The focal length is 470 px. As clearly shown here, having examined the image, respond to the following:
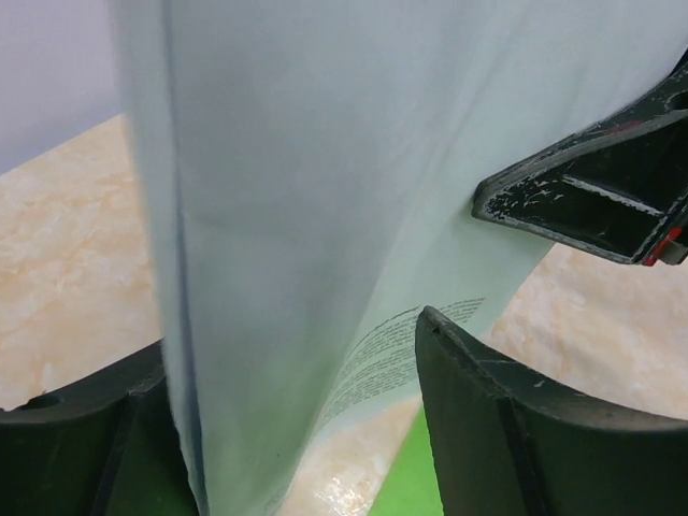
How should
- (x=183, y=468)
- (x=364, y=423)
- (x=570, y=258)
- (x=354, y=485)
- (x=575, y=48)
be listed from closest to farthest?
(x=183, y=468) < (x=575, y=48) < (x=354, y=485) < (x=364, y=423) < (x=570, y=258)

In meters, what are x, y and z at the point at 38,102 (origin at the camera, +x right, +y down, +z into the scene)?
(-0.253, -0.128, 0.367)

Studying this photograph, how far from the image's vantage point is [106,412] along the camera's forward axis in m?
0.07

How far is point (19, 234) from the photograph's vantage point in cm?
32.9

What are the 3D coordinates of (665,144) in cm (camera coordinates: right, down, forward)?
(12.8, -4.5, 19.0)

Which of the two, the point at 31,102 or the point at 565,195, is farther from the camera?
the point at 31,102

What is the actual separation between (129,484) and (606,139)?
18.7 cm

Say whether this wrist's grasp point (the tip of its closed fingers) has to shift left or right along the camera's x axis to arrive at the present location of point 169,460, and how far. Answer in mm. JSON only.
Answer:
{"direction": "left", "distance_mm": 27}

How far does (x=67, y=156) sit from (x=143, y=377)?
38.2 centimetres

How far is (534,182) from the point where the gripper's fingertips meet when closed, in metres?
0.10

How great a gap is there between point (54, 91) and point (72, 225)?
122mm

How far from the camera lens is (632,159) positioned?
0.627 feet

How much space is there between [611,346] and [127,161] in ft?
1.50

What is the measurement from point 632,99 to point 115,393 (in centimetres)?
20.1

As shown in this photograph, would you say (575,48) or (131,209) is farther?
(131,209)

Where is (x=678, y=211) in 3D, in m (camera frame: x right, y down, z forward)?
(0.133, -0.019, 0.190)

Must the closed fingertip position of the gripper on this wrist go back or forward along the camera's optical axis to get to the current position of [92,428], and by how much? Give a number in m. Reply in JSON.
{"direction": "back", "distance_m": 0.089}

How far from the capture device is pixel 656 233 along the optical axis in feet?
0.64

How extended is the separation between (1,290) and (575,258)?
0.50 meters

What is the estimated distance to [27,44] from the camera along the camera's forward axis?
13.13 inches

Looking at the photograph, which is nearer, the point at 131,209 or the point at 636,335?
the point at 131,209

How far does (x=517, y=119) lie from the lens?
161 mm

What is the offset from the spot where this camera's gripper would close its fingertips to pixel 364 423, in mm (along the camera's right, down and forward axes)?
(21, 90, 160)

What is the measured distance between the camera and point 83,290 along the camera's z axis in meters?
0.32

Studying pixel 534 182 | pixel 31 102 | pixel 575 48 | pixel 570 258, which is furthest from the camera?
pixel 570 258

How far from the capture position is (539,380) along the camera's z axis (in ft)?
0.29

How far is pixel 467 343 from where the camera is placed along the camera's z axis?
0.357 feet
